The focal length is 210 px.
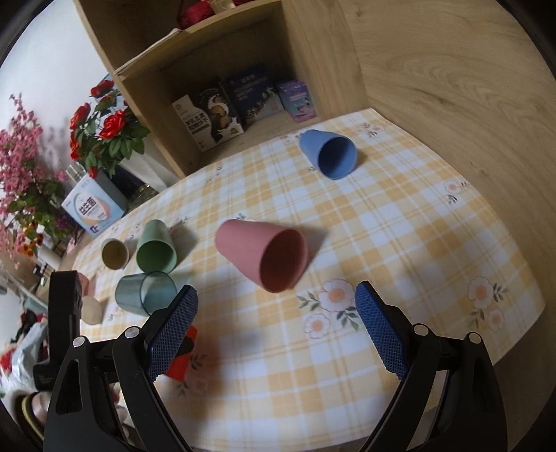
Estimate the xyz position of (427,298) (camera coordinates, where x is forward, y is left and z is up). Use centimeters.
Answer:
(17.1, -15.6, -6.9)

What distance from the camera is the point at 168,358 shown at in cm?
7.4

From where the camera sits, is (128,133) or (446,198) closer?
(446,198)

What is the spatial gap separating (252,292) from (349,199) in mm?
186

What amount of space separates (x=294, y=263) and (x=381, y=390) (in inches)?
6.72

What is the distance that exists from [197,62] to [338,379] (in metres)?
0.929

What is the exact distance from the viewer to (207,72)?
0.609 metres

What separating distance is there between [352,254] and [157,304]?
28.8 centimetres

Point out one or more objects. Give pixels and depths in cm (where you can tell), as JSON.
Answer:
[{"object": "pink cup", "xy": [263, 257]}, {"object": "wooden shelf", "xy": [312, 52], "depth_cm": 36.0}, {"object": "red cup", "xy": [182, 358]}, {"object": "blue cup", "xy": [330, 154], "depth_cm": 35.5}]

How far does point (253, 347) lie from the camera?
0.687ft

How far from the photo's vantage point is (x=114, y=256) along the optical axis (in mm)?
402

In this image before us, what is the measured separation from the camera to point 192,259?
1.100 feet

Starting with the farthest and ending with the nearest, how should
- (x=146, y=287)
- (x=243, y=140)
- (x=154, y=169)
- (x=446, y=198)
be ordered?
(x=243, y=140), (x=154, y=169), (x=146, y=287), (x=446, y=198)

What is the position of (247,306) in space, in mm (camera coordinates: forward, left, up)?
(246, 33, -90)

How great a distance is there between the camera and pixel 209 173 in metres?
0.519

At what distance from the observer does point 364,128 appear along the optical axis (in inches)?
16.14

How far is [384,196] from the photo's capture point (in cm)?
27.5

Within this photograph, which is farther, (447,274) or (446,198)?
(446,198)
